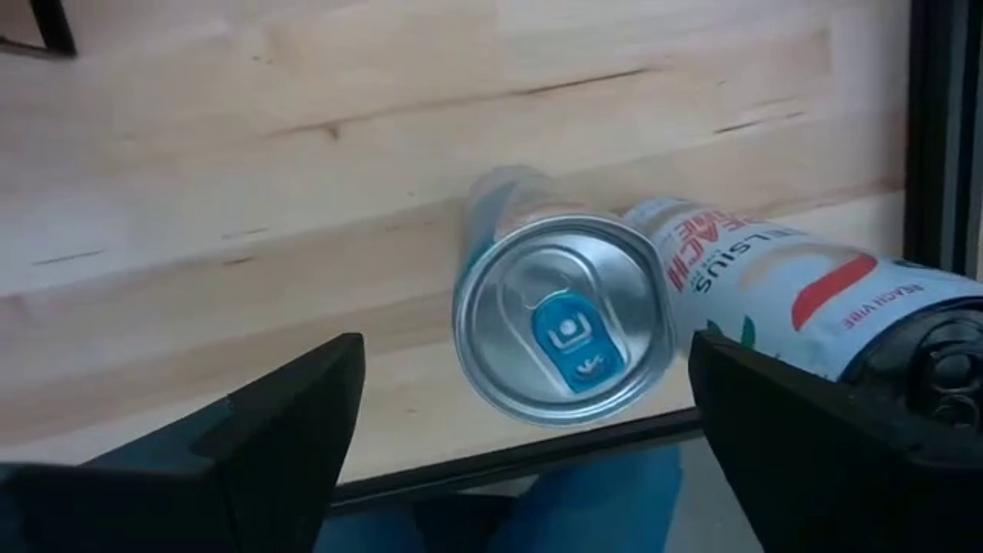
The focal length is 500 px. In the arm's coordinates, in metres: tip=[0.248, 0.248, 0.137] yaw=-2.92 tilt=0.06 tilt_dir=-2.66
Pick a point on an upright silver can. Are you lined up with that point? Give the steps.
Upright silver can: pixel (567, 314)
Spot straight below the gripper: (530, 340)
Offset right in the image ≈ 0.009 m
Offset up in the image ≈ 0.006 m
Image right, in the arm's axes = (cos(yaw), sin(yaw)) = (cos(-2.92), sin(-2.92)) = (-0.976, -0.220)
Image up, in the arm's axes = (-sin(yaw), cos(yaw)) = (0.220, -0.976)
Move = offset right * image right + offset up * image up = 0.009 * (-0.976, -0.220) + 0.006 * (0.220, -0.976) = (-0.007, -0.008) m
Target = tip + move = (0.248, 0.248) + (-0.007, -0.008) = (0.241, 0.240) m
Length of the move = sqrt((-0.007)^2 + (-0.008)^2) = 0.011 m
Lined up (within 0.02 m)? 0.011 < 0.02, so yes
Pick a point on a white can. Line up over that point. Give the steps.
White can: pixel (768, 284)
Spot straight below the gripper: (530, 340)
Offset right in the image ≈ 0.069 m
Offset up in the image ≈ 0.005 m
Image right, in the arm's axes = (cos(yaw), sin(yaw)) = (cos(-2.92), sin(-2.92)) = (-0.976, -0.220)
Image up, in the arm's axes = (-sin(yaw), cos(yaw)) = (0.220, -0.976)
Move = offset right * image right + offset up * image up = 0.069 * (-0.976, -0.220) + 0.005 * (0.220, -0.976) = (-0.066, -0.020) m
Target = tip + move = (0.248, 0.248) + (-0.066, -0.020) = (0.182, 0.228) m
Length of the move = sqrt((-0.066)^2 + (-0.020)^2) = 0.069 m
Lined up before the move (within 0.02 m)? 0.069 >= 0.02, so no
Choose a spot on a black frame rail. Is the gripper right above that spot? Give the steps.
Black frame rail: pixel (937, 125)
Spot straight below the gripper: (530, 340)
Offset right in the image ≈ 0.207 m
Offset up in the image ≈ 0.042 m
Image right, in the arm's axes = (cos(yaw), sin(yaw)) = (cos(-2.92), sin(-2.92)) = (-0.976, -0.220)
Image up, in the arm's axes = (-sin(yaw), cos(yaw)) = (0.220, -0.976)
Move = offset right * image right + offset up * image up = 0.207 * (-0.976, -0.220) + 0.042 * (0.220, -0.976) = (-0.193, -0.087) m
Target = tip + move = (0.248, 0.248) + (-0.193, -0.087) = (0.055, 0.161) m
Length of the move = sqrt((-0.193)^2 + (-0.087)^2) = 0.212 m
Lined up (within 0.02 m)? 0.212 >= 0.02, so no
